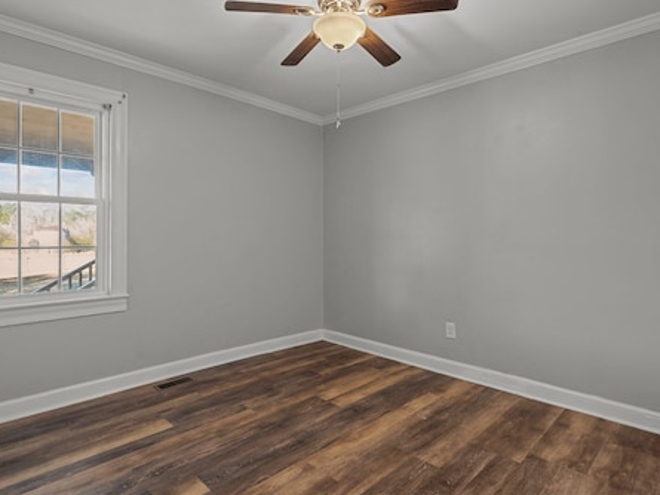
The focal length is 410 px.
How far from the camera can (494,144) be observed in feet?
10.8

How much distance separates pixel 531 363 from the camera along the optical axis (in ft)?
10.3

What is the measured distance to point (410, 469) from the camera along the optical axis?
84.0 inches

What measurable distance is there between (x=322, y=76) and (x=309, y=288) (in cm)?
221

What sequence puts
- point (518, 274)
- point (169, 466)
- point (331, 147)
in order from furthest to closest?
1. point (331, 147)
2. point (518, 274)
3. point (169, 466)

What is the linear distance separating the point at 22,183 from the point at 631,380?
420 cm

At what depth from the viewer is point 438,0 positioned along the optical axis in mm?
1802

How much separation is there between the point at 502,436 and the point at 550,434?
30 cm

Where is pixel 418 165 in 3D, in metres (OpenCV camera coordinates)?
(0.81, -0.76, 3.77)

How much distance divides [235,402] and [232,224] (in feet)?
5.32

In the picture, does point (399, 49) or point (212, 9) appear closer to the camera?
point (212, 9)

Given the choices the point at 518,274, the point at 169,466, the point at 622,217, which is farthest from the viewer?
the point at 518,274

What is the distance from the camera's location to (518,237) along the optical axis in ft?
10.4

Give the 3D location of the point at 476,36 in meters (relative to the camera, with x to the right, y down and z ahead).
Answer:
(0.99, -1.44, 2.78)

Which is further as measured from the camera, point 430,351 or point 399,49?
point 430,351

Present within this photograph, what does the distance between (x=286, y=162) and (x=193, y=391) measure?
2.40 m

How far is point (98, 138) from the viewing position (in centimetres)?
298

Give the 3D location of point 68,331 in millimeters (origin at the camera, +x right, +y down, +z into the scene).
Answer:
(-1863, 595, 2816)

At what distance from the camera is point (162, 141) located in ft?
10.7

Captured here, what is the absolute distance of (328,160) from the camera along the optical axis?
4.56 m

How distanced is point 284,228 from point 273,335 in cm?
111

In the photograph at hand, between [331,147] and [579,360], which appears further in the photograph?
[331,147]

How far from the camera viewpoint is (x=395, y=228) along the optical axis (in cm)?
397
